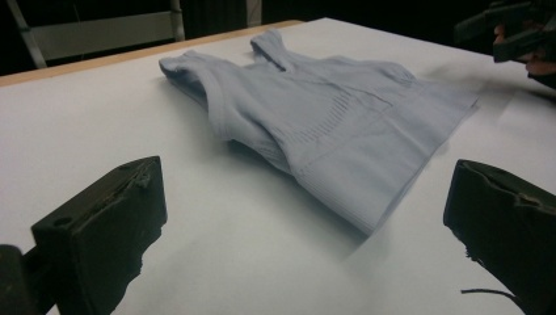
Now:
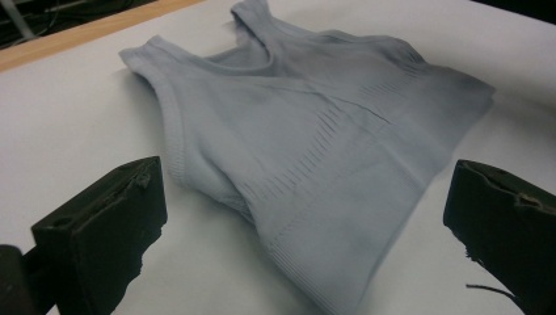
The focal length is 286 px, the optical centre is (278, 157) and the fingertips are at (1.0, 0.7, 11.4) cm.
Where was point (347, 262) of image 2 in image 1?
[368, 192]
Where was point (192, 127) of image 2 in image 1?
[230, 94]
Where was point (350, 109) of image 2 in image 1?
[359, 95]
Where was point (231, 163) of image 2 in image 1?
[264, 115]
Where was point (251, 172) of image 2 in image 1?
[280, 125]
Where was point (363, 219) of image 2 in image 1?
[378, 168]
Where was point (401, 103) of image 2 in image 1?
[401, 98]
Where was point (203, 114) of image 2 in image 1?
[238, 88]
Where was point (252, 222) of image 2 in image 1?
[281, 167]
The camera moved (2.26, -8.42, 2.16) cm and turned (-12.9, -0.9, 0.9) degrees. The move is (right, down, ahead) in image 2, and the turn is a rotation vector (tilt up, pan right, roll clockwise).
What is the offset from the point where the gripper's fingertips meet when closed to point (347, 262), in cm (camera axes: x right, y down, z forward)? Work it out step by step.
Match in image 1: (368, 192)
Lens distortion: small
Corrected for the turn = (368, 192) rotated by (12.9, 0.9, -0.9) degrees = (373, 126)
Parallax in y = 126 - 262 = -136 px
Pixels from centre = 126 - 157 = -31 px
Depth = (focal length * move down - pixels from centre * move ahead) / parallax = (286 * (-8.42) - (-31) * 2.16) / (-136) = (-2408.12 - (-66.96)) / (-136) = -2341.16 / (-136) = 17.2 cm
Right of the camera = (x - centre x) * depth / focal length = (347 - 278) * 17.2 / 286 = 4.1 cm
Down from the camera = (y - centre y) * depth / focal length = (262 - 157) * 17.2 / 286 = 6.3 cm
Offset = (right, down, depth) - fingertips = (4.1, 6.3, 17.2) - (1.0, 0.7, 11.4) = (3.1, 5.6, 5.8) cm
Is that point where the fingertips would close? no
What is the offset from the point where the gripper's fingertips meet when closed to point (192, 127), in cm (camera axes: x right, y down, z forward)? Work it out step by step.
Match in image 1: (230, 94)
Lens distortion: small
Corrected for the turn = (230, 94) rotated by (12.9, 0.9, -0.9) degrees = (229, 23)
Parallax in y = 23 - 127 = -104 px
Pixels from centre = 23 - 157 = -134 px
Depth = (focal length * move down - pixels from centre * move ahead) / parallax = (286 * (-8.42) - (-134) * 2.16) / (-104) = (-2408.12 - (-289.44)) / (-104) = -2118.68 / (-104) = 20.4 cm
Right of the camera = (x - centre x) * depth / focal length = (192 - 278) * 20.4 / 286 = -6.1 cm
Down from the camera = (y - centre y) * depth / focal length = (127 - 157) * 20.4 / 286 = -2.1 cm
Offset = (right, down, depth) - fingertips = (-6.1, -2.1, 20.4) - (1.0, 0.7, 11.4) = (-7.1, -2.8, 9.0) cm
Is that point where the fingertips would close? no
